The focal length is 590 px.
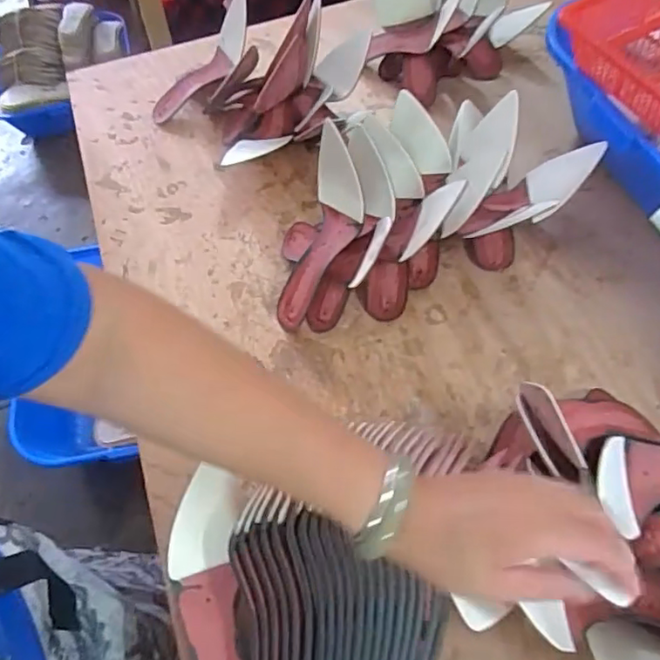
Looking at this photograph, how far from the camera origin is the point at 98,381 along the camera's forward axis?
13.68 inches

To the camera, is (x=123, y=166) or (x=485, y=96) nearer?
(x=123, y=166)

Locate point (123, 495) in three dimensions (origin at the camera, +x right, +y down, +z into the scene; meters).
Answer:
(-0.531, 0.421, 1.511)

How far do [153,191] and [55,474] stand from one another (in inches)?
37.21

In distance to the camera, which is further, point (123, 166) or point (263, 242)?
point (123, 166)

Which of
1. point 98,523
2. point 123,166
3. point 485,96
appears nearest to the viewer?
point 123,166

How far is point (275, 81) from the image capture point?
0.829 m

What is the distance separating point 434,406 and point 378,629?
254mm

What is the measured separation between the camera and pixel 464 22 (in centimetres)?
101.3

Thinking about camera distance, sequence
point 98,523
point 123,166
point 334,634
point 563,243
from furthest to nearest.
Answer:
point 98,523, point 123,166, point 563,243, point 334,634

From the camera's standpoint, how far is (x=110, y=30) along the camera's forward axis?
2.030 meters

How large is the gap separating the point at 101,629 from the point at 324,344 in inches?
16.09

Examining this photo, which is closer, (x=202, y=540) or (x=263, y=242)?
(x=202, y=540)

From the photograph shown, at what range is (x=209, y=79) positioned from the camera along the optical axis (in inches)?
38.85

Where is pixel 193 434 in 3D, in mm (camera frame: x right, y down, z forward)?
(-86, 65, 369)

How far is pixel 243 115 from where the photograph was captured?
95.8cm

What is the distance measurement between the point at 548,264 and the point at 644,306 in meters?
0.125

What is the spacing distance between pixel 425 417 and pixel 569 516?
324 mm

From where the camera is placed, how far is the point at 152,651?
73.7 centimetres

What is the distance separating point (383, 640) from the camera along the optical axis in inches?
20.88

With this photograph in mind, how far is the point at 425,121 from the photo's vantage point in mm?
770

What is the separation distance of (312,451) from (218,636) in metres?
0.304

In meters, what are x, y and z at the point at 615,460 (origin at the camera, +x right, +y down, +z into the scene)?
(0.265, 0.120, 0.576)
